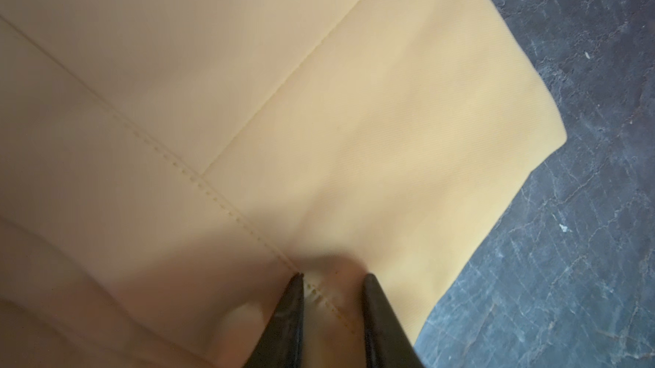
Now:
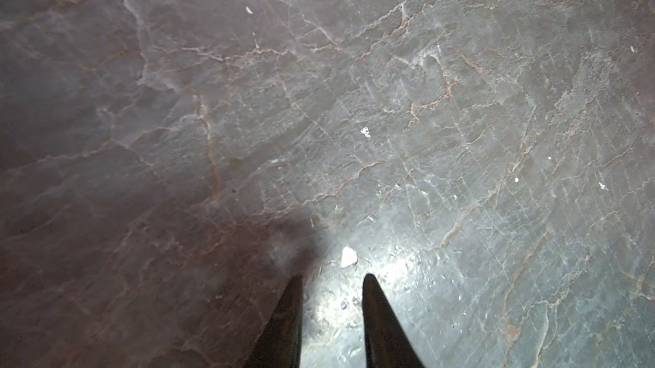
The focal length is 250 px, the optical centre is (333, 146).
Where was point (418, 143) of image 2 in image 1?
hidden
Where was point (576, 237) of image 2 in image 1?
[535, 302]
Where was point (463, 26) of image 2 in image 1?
hidden
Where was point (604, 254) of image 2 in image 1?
[573, 315]
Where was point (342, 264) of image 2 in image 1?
out of view
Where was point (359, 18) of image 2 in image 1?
hidden
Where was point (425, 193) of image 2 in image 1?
hidden
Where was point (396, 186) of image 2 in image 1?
hidden
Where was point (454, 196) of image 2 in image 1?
hidden
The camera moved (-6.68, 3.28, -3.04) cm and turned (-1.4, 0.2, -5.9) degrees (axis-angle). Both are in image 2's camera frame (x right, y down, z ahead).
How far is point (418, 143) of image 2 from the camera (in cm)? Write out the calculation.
Match in image 1: hidden, so can't triangulate
Depth by eye ~ 14.4 cm
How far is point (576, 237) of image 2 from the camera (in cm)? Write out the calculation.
Match in image 1: (535, 302)
Lens distortion: small, but non-square pixels can throw off triangulation
Depth by eye ~ 18.0 cm
